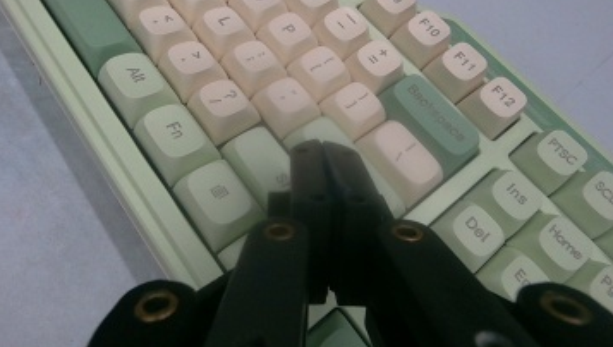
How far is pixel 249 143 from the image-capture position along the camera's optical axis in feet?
0.36

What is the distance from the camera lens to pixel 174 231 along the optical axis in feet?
0.33

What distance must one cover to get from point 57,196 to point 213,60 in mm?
67

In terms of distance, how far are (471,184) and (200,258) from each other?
91mm

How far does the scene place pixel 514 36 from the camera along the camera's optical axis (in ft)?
0.74

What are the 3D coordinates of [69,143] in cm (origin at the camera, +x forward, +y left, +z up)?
(12.6, 8.3, 1.0)

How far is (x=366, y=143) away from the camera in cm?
12.2

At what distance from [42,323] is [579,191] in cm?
16.9

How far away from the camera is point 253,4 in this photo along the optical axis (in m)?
0.14

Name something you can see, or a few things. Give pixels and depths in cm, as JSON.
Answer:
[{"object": "keyboard", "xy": [272, 67], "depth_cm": 12.5}, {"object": "green backspace key", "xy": [433, 119], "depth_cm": 12.7}]

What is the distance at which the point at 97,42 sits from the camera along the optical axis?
4.52 inches

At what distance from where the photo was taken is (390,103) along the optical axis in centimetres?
12.9

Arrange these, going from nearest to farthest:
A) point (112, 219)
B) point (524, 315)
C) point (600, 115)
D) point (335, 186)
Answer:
1. point (524, 315)
2. point (335, 186)
3. point (112, 219)
4. point (600, 115)

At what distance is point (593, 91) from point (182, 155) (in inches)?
9.20

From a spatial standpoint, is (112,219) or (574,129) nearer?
(112,219)

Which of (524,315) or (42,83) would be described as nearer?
(524,315)

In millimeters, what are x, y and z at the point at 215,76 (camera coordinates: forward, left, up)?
(119, 30, 32)

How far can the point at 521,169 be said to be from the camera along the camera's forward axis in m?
0.13
